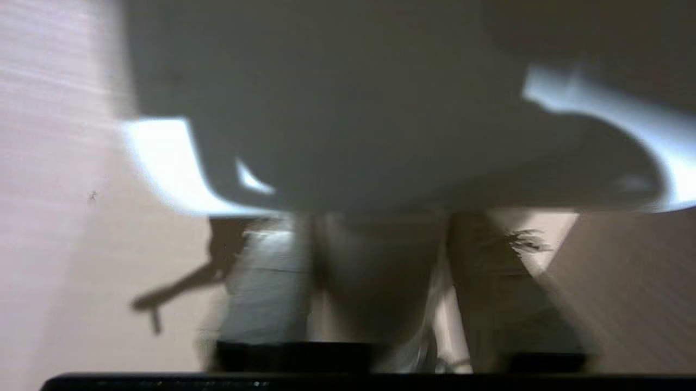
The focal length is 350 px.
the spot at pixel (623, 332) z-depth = 207 mm
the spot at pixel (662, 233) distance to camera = 194 mm
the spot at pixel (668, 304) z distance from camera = 188 mm
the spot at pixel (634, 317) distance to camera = 202 mm
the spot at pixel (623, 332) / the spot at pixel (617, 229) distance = 62 mm
